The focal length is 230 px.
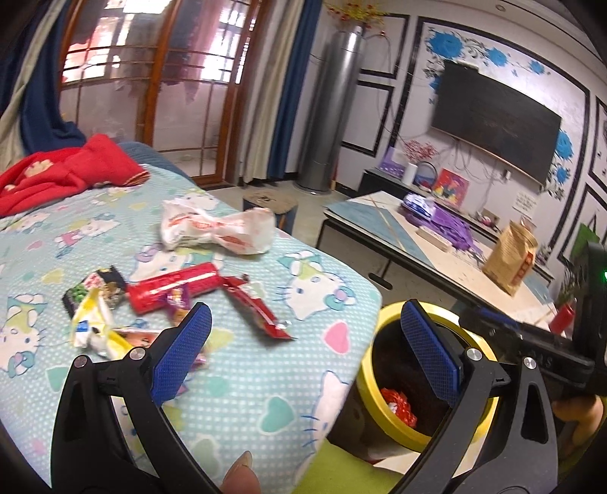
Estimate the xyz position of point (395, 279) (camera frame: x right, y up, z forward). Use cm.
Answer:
(33.2, -13.5, 79.6)

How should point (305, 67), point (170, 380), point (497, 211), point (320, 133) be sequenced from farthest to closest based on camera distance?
point (320, 133) > point (305, 67) > point (497, 211) > point (170, 380)

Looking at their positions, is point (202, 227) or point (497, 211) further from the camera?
point (497, 211)

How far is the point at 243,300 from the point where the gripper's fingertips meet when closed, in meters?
0.096

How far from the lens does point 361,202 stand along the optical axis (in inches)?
42.72

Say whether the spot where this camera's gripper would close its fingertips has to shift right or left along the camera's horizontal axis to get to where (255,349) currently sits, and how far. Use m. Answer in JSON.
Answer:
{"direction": "left", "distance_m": 0.040}

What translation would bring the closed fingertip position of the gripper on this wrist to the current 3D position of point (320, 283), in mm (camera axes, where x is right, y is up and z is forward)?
(20, -14, 144)

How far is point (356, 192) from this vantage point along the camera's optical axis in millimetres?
2515

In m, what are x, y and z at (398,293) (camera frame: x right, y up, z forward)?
(0.352, -0.188, 0.800)

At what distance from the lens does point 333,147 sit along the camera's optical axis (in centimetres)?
224.2

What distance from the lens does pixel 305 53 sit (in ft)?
5.362

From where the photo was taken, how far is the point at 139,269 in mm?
222

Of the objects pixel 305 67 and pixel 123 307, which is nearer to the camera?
pixel 123 307

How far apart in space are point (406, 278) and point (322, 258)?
21.94 inches

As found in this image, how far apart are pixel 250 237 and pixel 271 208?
103.1 cm

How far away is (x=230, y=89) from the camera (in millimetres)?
1696

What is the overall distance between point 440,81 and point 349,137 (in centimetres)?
120.6

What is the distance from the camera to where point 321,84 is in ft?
6.544

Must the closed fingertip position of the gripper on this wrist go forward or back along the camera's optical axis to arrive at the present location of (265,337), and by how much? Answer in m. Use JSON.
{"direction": "forward", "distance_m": 0.064}

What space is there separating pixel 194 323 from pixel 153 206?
354 mm

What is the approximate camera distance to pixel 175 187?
43.1 cm

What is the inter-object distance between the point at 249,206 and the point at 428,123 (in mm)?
1827

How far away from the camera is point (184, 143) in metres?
1.685

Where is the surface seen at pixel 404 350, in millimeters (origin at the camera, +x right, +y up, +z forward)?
(201, -216, 400)

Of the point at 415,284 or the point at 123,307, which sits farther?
the point at 415,284

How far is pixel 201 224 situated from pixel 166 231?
4.9 centimetres

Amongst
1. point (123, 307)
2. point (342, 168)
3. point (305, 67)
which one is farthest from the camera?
point (342, 168)
